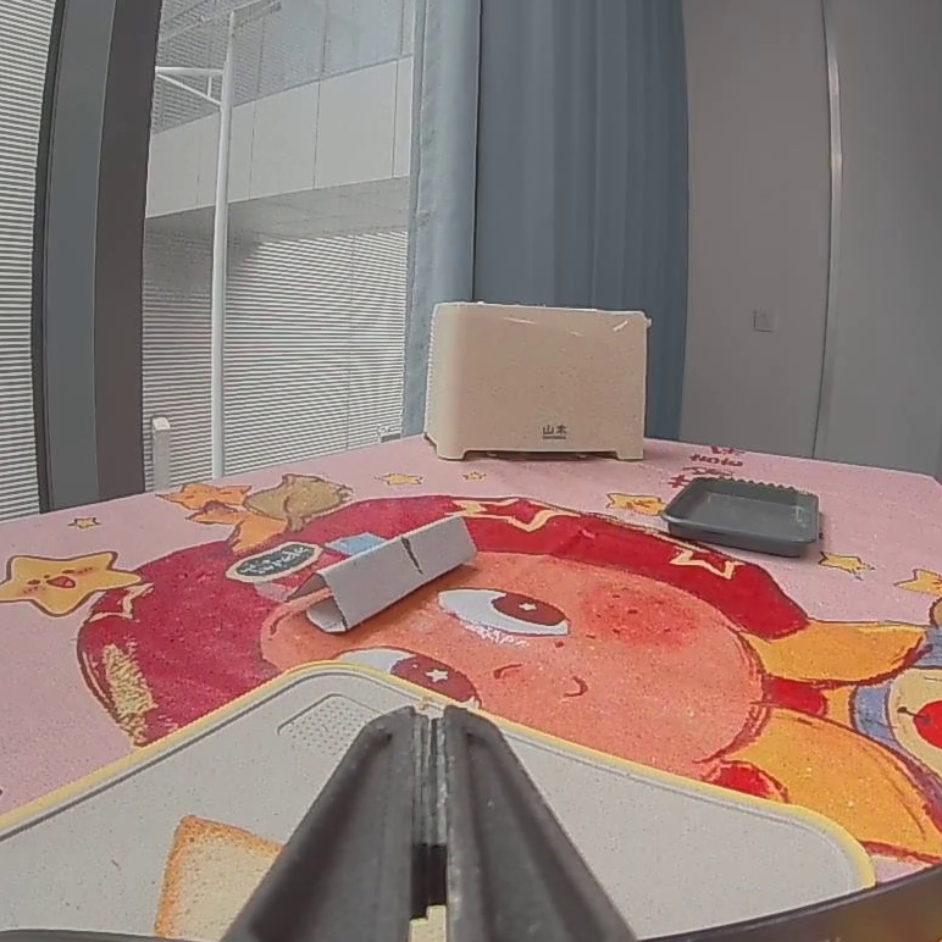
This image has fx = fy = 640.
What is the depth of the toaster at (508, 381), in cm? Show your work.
Actual size ≈ 23.8 cm
Edge pixels: (427, 379), (646, 386)
Size in the image = √((646 - 427)² + (386 - 379)²) = 219 px
Distance from the camera = focal length × actual size / size in the image = 640 × 23.8 / 219 = 69.6 cm
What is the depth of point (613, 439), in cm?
67.1
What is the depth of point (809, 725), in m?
0.195
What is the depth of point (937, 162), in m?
2.109
